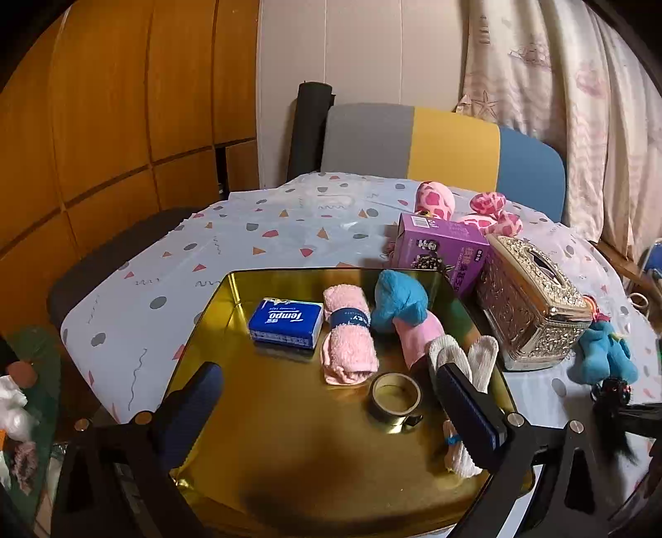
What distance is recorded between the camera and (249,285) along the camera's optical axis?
1.041ft

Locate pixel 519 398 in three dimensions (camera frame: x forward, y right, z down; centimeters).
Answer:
(20.5, 21.3, 12.2)

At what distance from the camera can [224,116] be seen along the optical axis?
95.3 cm

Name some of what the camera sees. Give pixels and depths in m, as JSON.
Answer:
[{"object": "purple carton", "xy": [439, 248], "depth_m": 0.290}, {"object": "blue Tempo tissue pack", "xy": [286, 324], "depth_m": 0.259}, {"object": "gold tray", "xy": [290, 455], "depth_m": 0.177}, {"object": "chair", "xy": [414, 141], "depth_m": 0.857}, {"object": "rolled pink towel", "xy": [346, 339], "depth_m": 0.233}, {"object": "pink spotted plush", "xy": [490, 203], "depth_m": 0.362}]

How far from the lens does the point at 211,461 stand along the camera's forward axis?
0.163 metres

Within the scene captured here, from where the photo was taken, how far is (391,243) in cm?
44.7

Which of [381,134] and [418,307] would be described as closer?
[418,307]

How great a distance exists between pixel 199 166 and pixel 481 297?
1151 mm

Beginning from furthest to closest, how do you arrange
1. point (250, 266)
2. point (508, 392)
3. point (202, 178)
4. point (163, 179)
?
point (202, 178) > point (163, 179) > point (250, 266) > point (508, 392)

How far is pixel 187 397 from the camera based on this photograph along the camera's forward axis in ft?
0.246

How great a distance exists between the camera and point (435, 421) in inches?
7.89

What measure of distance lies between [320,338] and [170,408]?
0.727 feet

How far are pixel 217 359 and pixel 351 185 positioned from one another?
26.40 inches

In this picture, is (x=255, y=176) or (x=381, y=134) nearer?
(x=381, y=134)

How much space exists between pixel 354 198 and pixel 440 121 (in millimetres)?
605

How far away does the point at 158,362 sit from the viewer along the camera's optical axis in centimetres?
24.3

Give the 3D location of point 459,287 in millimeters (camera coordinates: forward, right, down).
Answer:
(315, 179, -3)

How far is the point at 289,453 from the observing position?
7.03 inches
